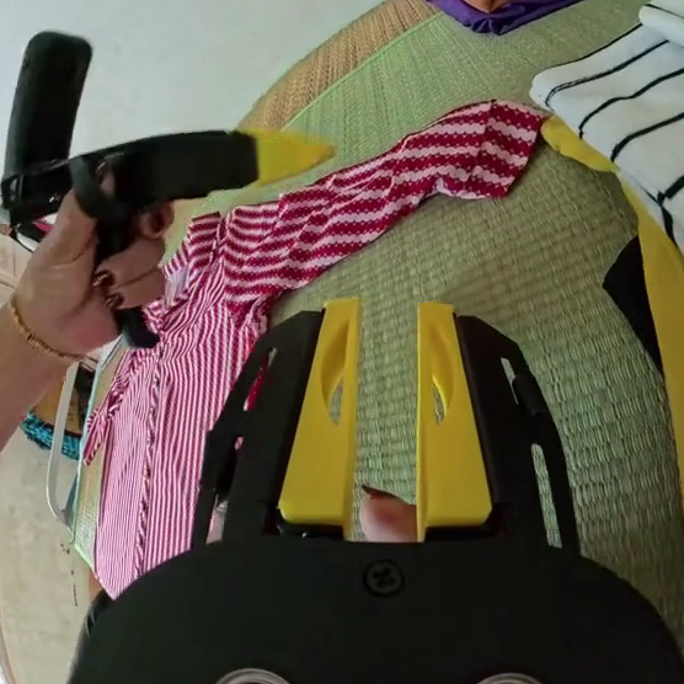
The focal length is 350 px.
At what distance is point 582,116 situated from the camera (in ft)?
0.317

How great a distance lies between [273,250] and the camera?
35.4cm

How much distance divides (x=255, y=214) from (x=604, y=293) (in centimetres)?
39.9

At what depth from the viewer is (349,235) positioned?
26.2 centimetres

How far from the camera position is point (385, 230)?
0.799 feet

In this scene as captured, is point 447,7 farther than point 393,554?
Yes

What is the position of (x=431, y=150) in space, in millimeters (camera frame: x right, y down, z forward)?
(57, -126, 202)

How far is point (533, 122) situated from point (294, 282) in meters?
0.220

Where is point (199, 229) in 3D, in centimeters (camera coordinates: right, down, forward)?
(-22.5, -17.0, 50.3)

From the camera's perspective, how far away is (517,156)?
17.1 centimetres

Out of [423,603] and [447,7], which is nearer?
[423,603]

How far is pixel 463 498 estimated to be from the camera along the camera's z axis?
0.207 feet

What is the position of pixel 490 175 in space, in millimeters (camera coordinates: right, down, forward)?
(87, -100, 179)

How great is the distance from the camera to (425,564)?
4.8 cm

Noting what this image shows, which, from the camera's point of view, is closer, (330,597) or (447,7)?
(330,597)

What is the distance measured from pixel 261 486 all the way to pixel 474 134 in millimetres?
216

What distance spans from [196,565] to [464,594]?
0.142ft

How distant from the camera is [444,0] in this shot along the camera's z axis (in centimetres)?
29.4

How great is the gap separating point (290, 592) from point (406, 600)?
1.8 centimetres

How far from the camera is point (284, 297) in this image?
309 millimetres

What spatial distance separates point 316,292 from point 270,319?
65 mm
